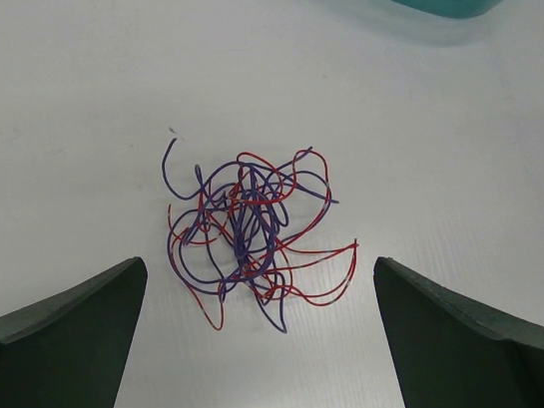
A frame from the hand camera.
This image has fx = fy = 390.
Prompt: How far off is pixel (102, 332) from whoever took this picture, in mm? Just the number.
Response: 108

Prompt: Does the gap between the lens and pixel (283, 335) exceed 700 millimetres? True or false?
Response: false

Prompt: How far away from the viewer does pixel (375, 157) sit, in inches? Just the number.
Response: 12.8

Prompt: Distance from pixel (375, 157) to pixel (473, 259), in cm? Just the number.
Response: 11.5

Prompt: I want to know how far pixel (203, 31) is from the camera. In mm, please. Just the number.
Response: 329

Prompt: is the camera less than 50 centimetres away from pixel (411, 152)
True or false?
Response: true

